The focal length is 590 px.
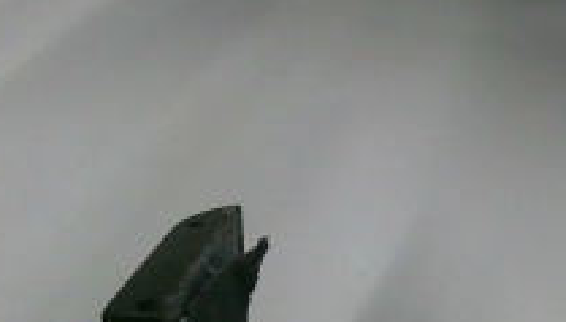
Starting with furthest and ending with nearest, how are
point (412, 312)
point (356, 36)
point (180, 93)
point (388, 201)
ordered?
point (356, 36) → point (180, 93) → point (388, 201) → point (412, 312)

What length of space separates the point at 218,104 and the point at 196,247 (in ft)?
0.471

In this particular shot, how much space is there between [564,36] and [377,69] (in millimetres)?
92

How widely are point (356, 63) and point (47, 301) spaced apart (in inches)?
5.54

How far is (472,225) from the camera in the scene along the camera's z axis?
194 mm

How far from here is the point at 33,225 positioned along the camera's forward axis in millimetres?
191

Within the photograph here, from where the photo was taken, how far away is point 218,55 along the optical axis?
0.783ft

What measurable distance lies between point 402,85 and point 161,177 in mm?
99

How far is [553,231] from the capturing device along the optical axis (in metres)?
0.192

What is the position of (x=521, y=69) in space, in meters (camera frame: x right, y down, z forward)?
(0.101, -0.039, 0.241)

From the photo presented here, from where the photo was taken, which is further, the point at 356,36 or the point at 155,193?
the point at 356,36

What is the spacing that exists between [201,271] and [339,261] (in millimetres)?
109

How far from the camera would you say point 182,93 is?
22.6cm

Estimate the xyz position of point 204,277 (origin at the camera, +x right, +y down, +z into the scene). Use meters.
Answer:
(-0.011, 0.016, 0.081)

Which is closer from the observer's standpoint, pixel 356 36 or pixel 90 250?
pixel 90 250

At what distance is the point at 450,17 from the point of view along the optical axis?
0.848 ft

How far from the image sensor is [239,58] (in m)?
0.238

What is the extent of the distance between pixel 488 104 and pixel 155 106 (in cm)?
12.7

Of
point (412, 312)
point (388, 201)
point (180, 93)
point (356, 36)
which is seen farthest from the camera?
point (356, 36)

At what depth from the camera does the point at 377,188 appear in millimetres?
202

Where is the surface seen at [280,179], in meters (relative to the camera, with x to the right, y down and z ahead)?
(0.000, 0.007, 0.203)

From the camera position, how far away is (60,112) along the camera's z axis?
0.720ft
